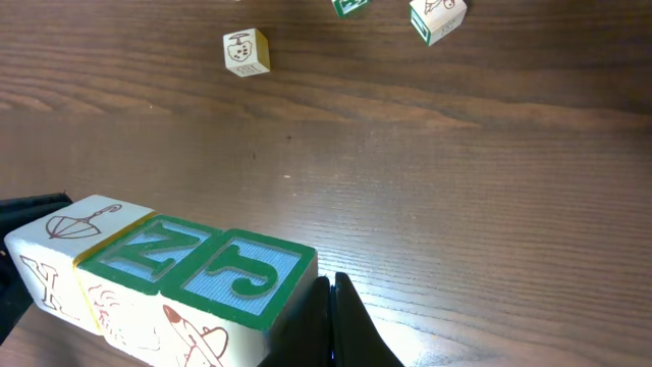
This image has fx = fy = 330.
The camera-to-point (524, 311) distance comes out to 25.7 cm.
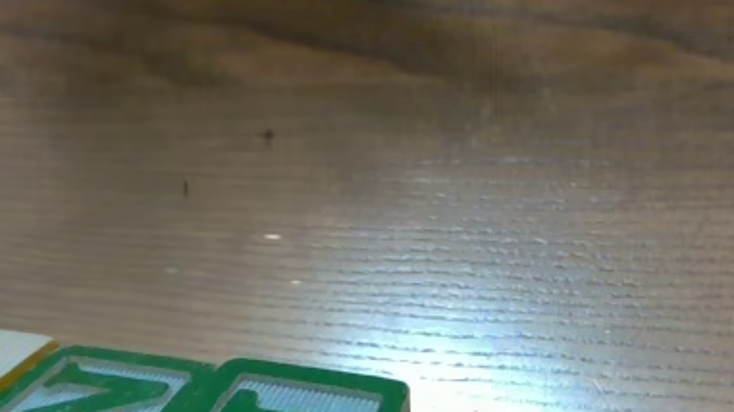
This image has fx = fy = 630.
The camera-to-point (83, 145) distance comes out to 24.6 cm.
